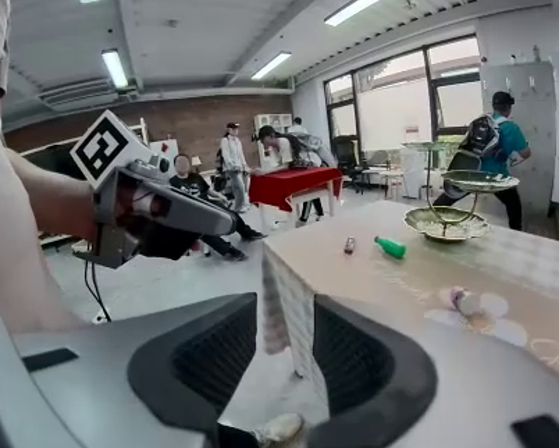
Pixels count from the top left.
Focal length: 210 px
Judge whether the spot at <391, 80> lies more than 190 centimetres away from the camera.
yes
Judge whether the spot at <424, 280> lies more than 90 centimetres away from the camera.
no
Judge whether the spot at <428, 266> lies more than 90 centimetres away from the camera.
no
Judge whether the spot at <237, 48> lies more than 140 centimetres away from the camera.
yes
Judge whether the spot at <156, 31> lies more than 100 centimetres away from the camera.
yes
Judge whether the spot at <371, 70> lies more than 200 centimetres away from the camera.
yes
